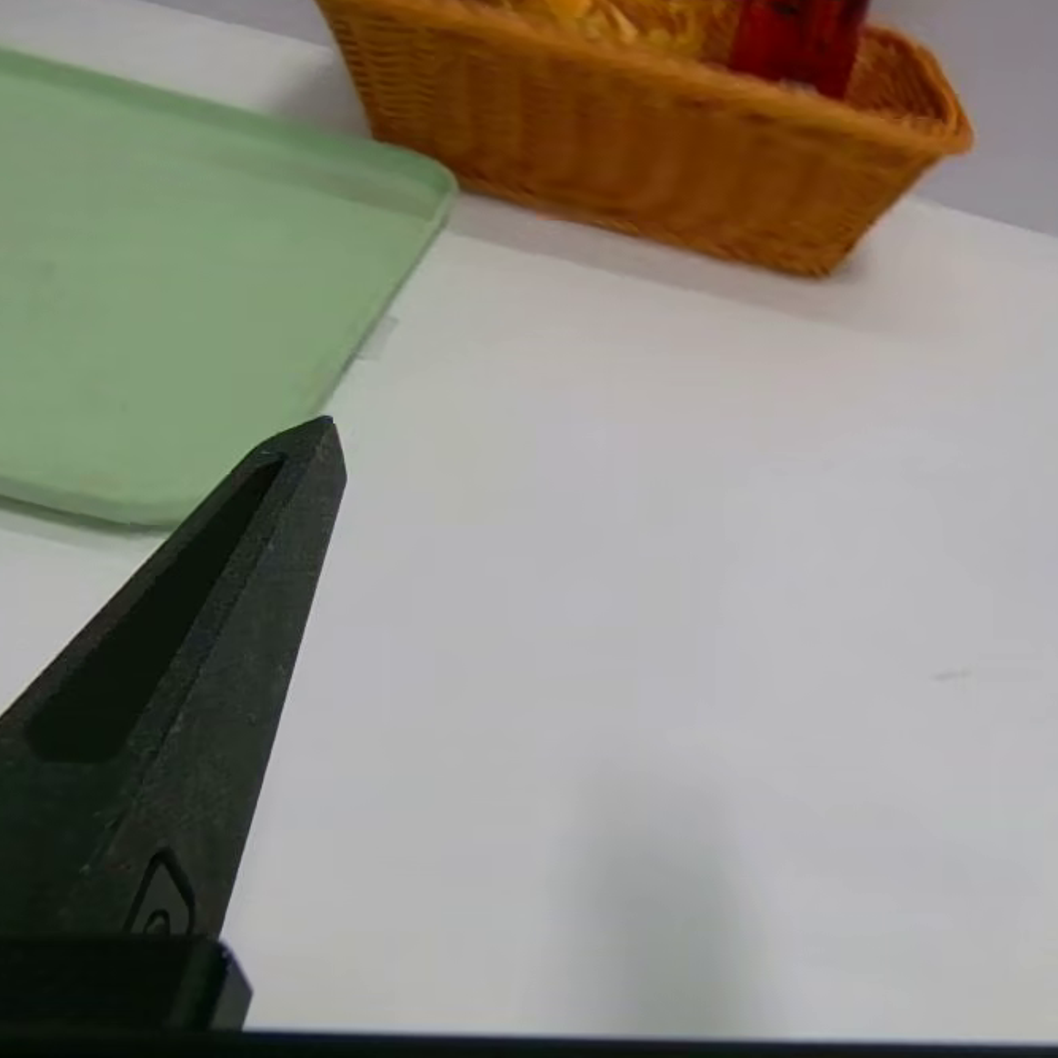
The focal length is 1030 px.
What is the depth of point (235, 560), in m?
0.091
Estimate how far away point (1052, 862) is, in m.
0.242
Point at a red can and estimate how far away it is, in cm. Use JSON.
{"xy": [797, 5], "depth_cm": 44.4}
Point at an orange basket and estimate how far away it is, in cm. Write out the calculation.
Pixel: (662, 148)
Endpoints: (325, 18), (923, 171)
Size in the image = sqrt((923 - 325)^2 + (171 - 18)^2) = 617 px
Actual size: about 25.2 cm
Depth = focal length * actual size / size in the image = 1030 * 25.2 / 617 = 42.1 cm
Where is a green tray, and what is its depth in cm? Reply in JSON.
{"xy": [13, 275], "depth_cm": 33.6}
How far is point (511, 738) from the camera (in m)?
0.236
